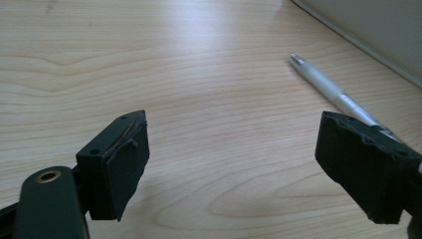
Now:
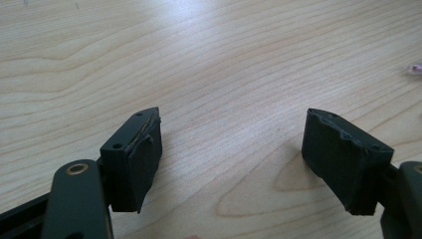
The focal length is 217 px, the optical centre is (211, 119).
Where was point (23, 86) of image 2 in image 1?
[23, 80]
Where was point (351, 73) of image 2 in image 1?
[300, 129]
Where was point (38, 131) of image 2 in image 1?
[24, 121]
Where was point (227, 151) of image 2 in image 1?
[179, 172]
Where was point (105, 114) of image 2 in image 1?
[86, 119]
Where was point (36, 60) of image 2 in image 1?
[41, 61]
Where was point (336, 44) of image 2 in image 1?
[294, 103]
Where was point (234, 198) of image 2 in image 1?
[173, 212]
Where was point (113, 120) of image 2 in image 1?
[92, 126]
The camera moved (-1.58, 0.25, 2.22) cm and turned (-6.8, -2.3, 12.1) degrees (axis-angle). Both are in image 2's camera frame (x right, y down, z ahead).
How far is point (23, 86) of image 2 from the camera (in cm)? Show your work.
Same point in image 1: (23, 80)
Lens distortion: small
Without the rotation = (23, 80) rotated by (6.8, 2.3, -12.1) degrees = (28, 94)
Parallax in y = 94 - 86 = 8 px, too small to triangulate
Estimated depth ~ 12.3 cm
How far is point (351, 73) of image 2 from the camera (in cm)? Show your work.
Same point in image 1: (300, 129)
Lens distortion: small
Without the rotation = (300, 129) rotated by (6.8, 2.3, -12.1) degrees = (308, 83)
Parallax in x = 308 - 351 = -43 px
Pixels from centre = 308 - 211 = 97 px
Depth = (focal length * move right - pixels from centre * move ahead) / parallax = (217 * (-1.58) - 97 * 2.22) / (-43) = (-342.86 - 215.34) / (-43) = -558.2 / (-43) = 13.0 cm
